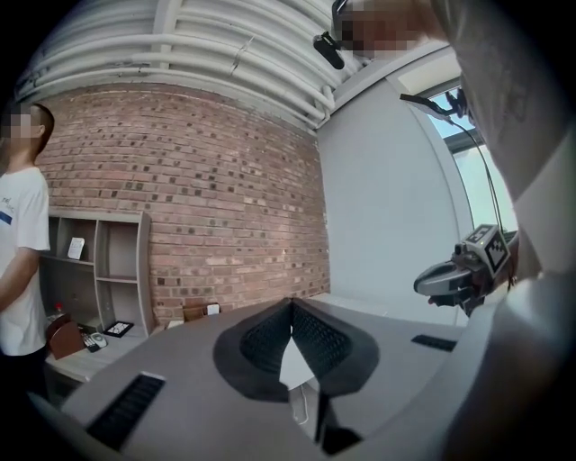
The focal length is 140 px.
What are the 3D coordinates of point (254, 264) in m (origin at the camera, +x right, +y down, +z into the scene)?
(-0.227, 0.222, 0.881)

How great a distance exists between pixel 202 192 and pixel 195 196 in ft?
0.174

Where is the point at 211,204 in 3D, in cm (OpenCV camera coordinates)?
(-47.5, -16.5, 77.5)

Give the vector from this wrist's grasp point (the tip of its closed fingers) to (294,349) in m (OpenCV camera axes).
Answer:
(0.018, 0.429, 0.339)

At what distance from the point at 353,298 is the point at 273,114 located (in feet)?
6.492

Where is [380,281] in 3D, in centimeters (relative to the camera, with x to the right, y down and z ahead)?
(70.7, 38.7, 89.6)

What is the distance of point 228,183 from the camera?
0.850 m

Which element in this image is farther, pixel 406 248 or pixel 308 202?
pixel 308 202

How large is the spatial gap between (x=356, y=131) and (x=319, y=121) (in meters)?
0.433

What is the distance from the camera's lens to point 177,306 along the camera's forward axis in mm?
579

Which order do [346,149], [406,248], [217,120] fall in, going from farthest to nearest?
[346,149]
[217,120]
[406,248]

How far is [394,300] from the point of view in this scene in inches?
30.81

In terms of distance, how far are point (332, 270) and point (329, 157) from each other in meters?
1.222

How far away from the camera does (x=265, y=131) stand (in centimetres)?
109.5

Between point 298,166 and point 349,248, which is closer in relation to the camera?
point 349,248

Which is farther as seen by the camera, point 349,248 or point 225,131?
point 349,248

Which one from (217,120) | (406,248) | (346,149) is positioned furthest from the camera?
(346,149)

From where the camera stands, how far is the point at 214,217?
776 millimetres

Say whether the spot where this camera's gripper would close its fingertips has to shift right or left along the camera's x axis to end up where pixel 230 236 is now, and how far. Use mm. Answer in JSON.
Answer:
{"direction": "left", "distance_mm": 370}

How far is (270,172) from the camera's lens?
105.7 cm

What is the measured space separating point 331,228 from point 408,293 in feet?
2.836

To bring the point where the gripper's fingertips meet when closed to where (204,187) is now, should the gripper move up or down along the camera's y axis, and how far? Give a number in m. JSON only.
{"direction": "up", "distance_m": 0.328}

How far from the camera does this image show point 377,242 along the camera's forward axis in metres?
0.948

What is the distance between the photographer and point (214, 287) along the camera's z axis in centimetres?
71.7

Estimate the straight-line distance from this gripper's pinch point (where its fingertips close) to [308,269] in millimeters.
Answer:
1077

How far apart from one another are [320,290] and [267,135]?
152.1 cm

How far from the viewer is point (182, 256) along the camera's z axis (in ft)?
2.110
